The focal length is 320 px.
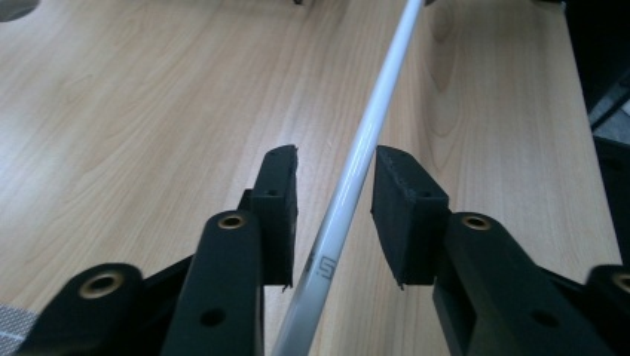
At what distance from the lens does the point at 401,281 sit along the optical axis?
0.279 feet

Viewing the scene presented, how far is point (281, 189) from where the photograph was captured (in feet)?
0.271

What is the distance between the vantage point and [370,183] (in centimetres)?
20.8

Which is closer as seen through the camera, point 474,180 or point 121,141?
point 474,180

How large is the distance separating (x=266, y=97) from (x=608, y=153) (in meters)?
0.326

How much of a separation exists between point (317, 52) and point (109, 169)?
0.594ft

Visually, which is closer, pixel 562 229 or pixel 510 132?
pixel 562 229

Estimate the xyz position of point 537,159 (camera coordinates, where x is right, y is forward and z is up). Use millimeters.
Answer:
(146, 210, 12)

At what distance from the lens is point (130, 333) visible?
0.182 feet

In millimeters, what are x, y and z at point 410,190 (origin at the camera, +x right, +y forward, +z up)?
(24, 80, -3)

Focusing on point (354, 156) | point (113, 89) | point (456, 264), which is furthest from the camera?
point (113, 89)

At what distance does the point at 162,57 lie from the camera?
0.897 feet

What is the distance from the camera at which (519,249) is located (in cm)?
6.6

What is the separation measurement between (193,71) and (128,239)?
0.143 meters

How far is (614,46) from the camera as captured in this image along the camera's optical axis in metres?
0.333

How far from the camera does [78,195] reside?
211mm

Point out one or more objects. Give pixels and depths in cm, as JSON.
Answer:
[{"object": "stick", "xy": [357, 162], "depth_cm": 10.6}]

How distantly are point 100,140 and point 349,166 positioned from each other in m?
0.211
